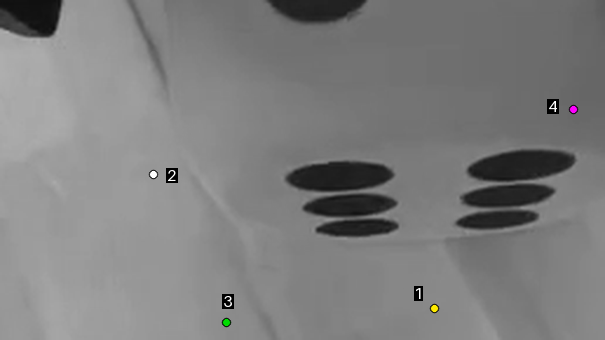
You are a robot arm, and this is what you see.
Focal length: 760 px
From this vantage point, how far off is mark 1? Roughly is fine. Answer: approximately 17 centimetres
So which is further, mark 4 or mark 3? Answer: mark 3
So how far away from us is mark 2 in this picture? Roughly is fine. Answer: approximately 19 centimetres
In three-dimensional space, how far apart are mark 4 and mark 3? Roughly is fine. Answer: approximately 10 centimetres
